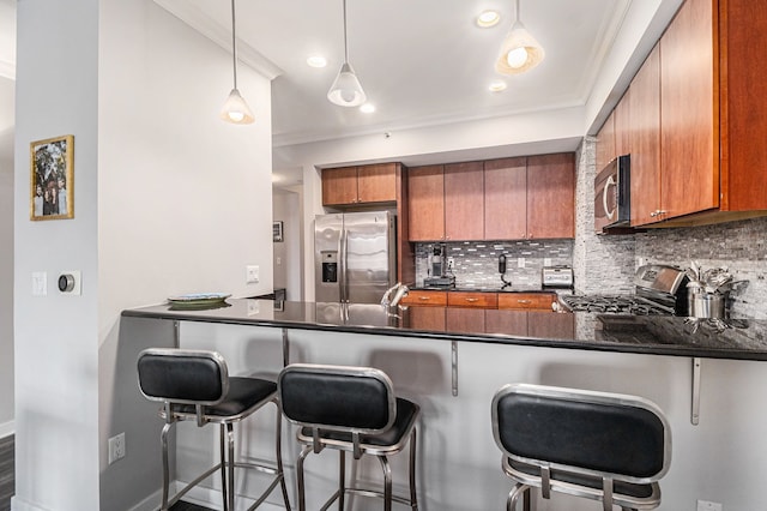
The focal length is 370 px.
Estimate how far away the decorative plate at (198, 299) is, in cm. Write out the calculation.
Edges: (167, 300), (229, 297)
Real size ≈ 31.9 cm
Size in pixels = √((229 − 167)² + (300 − 297)²) = 62 px
Depth = focal length × real size / size in pixels = 370 × 31.9 / 62 = 190.4 cm
